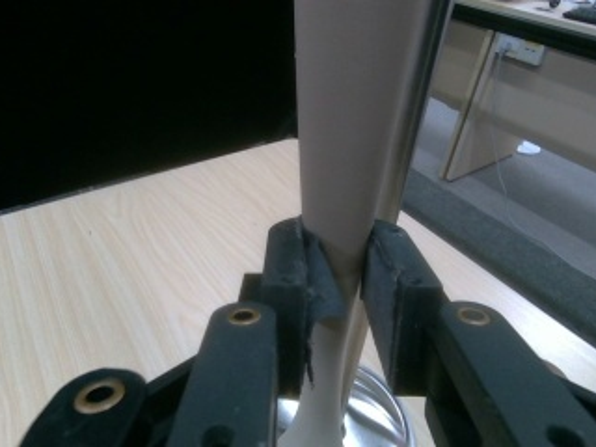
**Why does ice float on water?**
Ice floats because it is less dense than liquid water.

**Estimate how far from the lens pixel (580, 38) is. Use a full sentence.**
From the look of it, pixel (580, 38) is 941 mm from the camera.

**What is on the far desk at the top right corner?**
Part of a dark keyboard

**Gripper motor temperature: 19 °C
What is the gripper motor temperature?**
19 °C

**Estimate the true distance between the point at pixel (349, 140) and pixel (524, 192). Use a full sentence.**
The segment joining the point at pixel (349, 140) and pixel (524, 192) has a length of 2228 mm.

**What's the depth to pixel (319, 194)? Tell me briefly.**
The camera sees pixel (319, 194) at a depth of 85 mm.

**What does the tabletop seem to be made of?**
It seems to be made of light wood or wood-look laminate.

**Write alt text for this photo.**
A black robotic gripper holds a tall, pale grey object above a light wooden table in an office.

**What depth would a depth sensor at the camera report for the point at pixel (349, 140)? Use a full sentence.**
Relative to the camera, the point at pixel (349, 140) sits at a depth of 77 mm.

